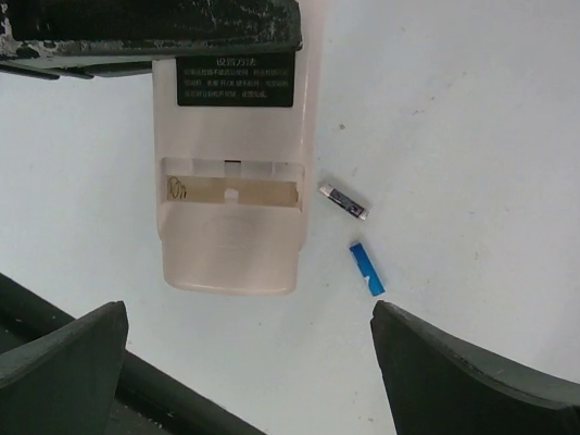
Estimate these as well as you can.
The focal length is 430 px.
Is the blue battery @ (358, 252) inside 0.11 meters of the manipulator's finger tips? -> no
